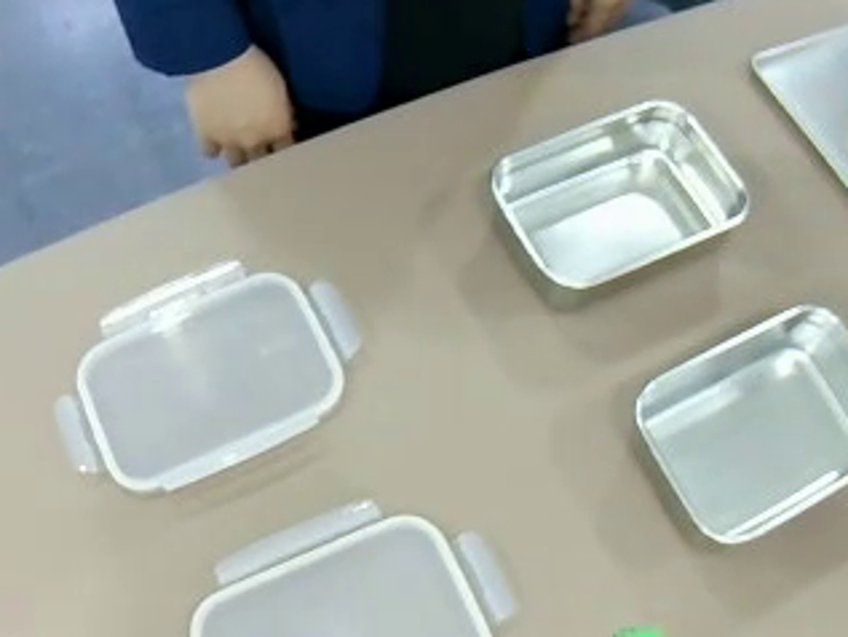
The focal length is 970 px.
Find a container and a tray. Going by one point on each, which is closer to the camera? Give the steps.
Container: at (758, 426), depth ≈ 67.7 cm
Tray: at (605, 199), depth ≈ 77.0 cm
Comparison: 67.7 < 77.0
Answer: container
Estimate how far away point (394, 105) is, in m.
0.87
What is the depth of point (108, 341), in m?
0.74
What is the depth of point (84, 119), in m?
1.97
